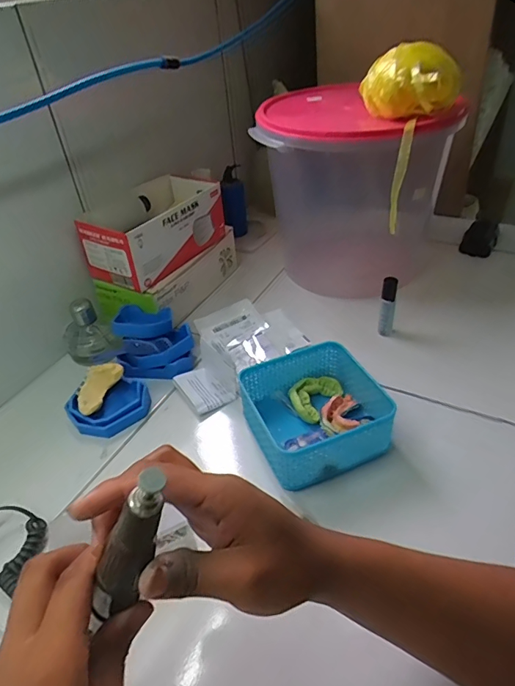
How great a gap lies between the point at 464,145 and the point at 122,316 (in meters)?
0.663

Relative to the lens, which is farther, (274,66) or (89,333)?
(274,66)

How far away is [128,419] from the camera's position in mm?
538

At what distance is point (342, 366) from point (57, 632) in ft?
1.274

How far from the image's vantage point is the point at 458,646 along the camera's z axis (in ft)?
0.943

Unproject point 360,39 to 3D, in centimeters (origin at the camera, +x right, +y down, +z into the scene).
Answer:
(19.5, -57.5, 86.6)

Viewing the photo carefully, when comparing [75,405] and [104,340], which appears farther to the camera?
[104,340]

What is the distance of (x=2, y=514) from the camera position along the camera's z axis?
17.52 inches

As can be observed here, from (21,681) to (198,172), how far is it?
2.268ft

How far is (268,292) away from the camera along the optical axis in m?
0.790

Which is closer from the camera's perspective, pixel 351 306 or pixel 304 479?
pixel 304 479

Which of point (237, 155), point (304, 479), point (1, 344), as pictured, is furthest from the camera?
point (237, 155)

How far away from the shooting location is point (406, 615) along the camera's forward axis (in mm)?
286

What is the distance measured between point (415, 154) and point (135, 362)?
1.553ft

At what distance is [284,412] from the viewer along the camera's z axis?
1.738 ft

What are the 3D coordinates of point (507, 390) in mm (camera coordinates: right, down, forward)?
(338, 64, 620)

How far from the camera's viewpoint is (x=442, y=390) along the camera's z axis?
65.8 centimetres

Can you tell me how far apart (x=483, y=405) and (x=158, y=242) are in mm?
495

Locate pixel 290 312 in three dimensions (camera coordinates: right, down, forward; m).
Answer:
(0.055, -0.051, 0.768)

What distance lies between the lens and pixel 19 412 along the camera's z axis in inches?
28.59

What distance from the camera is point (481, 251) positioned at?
2.595 feet

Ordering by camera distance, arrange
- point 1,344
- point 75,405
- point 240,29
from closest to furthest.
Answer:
point 75,405 → point 1,344 → point 240,29

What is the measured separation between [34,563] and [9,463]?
0.537 m
